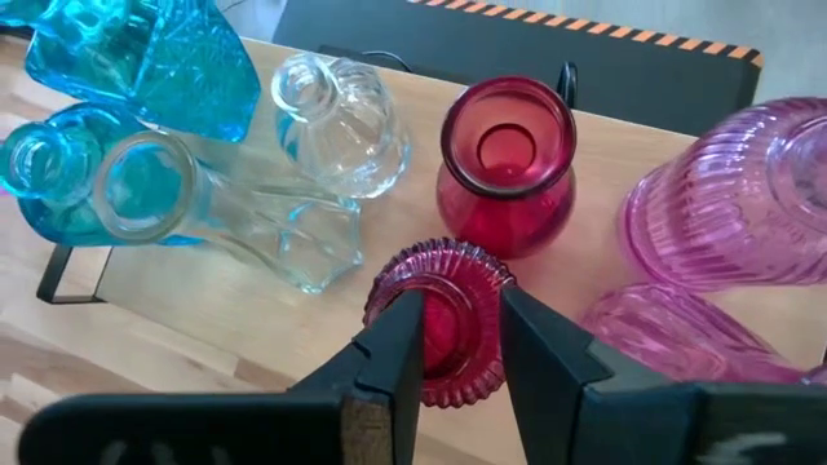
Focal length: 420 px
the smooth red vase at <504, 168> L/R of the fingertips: Right.
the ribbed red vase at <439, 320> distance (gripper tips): 0.7 cm.
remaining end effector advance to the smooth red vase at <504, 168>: 4.8 cm.
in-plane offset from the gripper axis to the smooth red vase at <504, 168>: 1.8 cm to the right, 2.5 cm up.
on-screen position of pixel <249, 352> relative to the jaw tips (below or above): Below.
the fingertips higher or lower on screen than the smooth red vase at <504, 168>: Lower.
